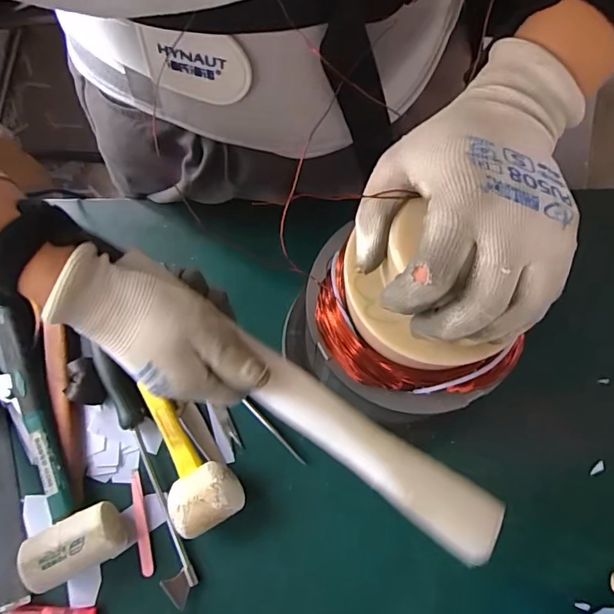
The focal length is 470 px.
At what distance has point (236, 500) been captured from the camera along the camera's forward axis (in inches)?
16.23

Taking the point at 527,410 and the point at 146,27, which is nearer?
the point at 146,27

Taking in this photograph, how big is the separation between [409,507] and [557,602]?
0.255 meters

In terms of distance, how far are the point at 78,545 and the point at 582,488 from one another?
455mm

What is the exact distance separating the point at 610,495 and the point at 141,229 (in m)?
0.542

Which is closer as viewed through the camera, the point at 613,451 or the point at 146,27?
the point at 146,27

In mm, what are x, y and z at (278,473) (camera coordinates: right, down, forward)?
(-27, 160, 451)

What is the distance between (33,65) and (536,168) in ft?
6.256

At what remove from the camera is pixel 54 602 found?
0.418m

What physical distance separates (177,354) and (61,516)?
9.91 inches

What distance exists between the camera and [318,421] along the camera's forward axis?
299mm

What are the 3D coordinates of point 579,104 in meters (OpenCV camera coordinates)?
(0.139, -0.103, 0.246)

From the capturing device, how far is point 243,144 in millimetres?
364

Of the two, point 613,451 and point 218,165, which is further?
point 613,451

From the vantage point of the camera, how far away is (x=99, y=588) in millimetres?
424

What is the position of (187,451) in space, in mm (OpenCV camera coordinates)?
(-109, 132, 428)

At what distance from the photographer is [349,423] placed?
0.300 metres

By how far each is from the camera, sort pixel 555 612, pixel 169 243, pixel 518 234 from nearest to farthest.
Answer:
pixel 518 234, pixel 555 612, pixel 169 243

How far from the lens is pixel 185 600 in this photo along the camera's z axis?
1.351 ft

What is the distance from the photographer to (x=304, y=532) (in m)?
0.440

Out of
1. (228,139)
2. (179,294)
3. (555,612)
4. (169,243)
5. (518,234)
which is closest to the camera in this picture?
(518,234)

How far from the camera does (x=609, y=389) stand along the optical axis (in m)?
0.468

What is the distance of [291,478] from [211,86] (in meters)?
0.340
